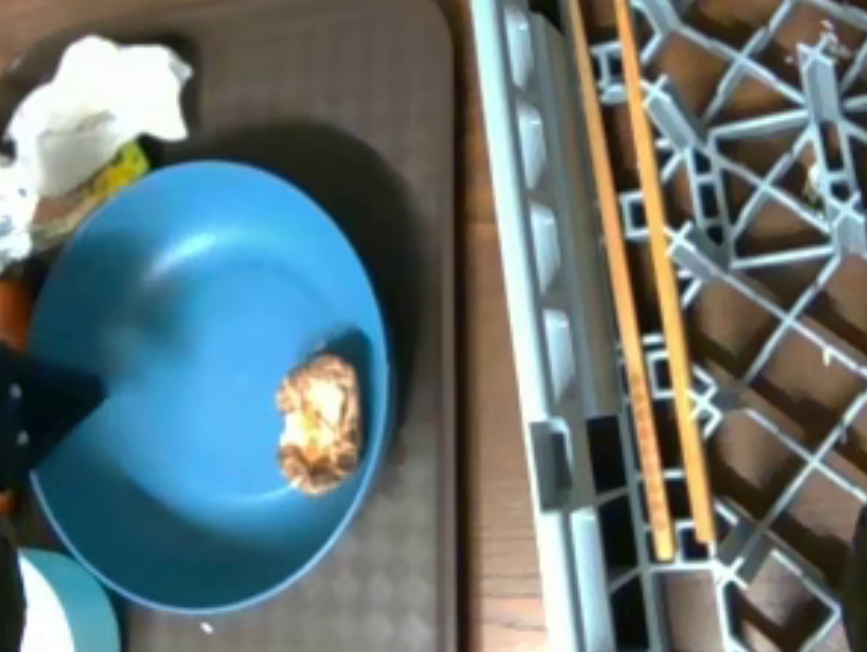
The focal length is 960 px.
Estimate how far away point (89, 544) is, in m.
0.466
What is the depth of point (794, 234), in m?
0.378
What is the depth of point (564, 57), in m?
0.402
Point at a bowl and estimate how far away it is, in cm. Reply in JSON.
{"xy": [204, 287], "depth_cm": 49.4}
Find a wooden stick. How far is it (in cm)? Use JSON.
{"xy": [579, 36], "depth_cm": 41.1}
